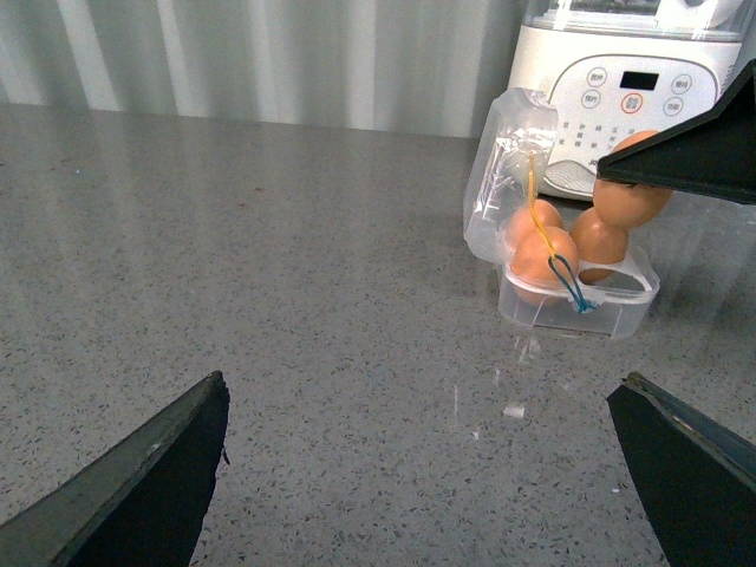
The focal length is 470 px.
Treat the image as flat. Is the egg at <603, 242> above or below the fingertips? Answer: The egg at <603, 242> appears above the fingertips in the image.
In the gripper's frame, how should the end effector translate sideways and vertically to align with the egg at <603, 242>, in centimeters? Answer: It's 15.2 centimeters to the right and 6.8 centimeters down in the gripper's frame.
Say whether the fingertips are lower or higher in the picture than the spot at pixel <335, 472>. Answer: The fingertips are higher in the picture.
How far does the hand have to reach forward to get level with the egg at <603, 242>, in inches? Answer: Looks like 9.0 inches.
